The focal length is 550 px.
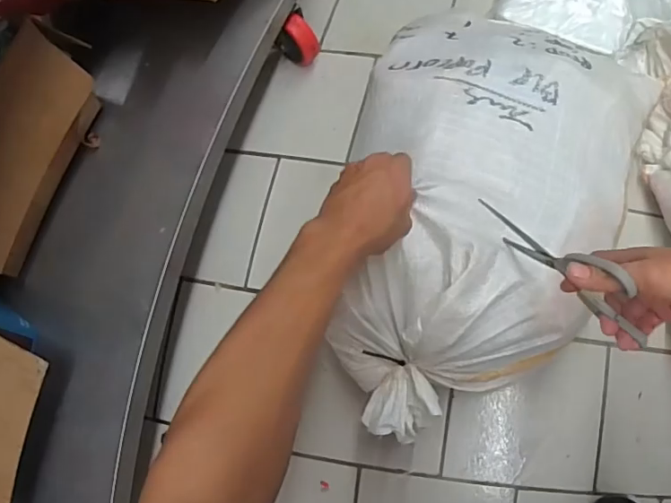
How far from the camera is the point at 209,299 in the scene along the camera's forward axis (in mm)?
790

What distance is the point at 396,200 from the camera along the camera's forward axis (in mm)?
470

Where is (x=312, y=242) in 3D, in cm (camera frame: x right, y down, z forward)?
(-1.7, -0.6, 41.6)

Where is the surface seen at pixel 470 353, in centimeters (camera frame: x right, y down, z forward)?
(13.6, 10.5, 54.5)

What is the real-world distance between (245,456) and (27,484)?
51.2cm

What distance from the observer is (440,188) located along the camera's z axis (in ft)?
1.85

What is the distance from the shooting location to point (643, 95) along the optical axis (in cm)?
65.9

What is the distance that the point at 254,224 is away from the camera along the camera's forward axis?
2.671ft

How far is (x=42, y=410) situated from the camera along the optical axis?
605mm

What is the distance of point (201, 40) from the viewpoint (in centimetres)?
72.1

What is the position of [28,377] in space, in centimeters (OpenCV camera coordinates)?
(-32.8, 11.7, 49.8)

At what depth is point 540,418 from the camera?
665 millimetres

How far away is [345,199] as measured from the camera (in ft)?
1.49
